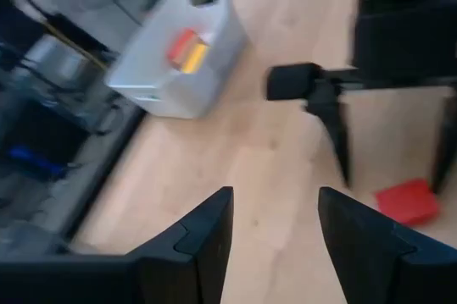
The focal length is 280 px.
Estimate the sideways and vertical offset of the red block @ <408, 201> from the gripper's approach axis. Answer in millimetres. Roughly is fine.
right by 110 / down by 48
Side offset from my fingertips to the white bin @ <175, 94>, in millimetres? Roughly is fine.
left by 104
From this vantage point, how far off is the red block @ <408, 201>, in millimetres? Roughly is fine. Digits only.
206
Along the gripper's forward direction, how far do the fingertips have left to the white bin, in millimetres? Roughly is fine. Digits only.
258
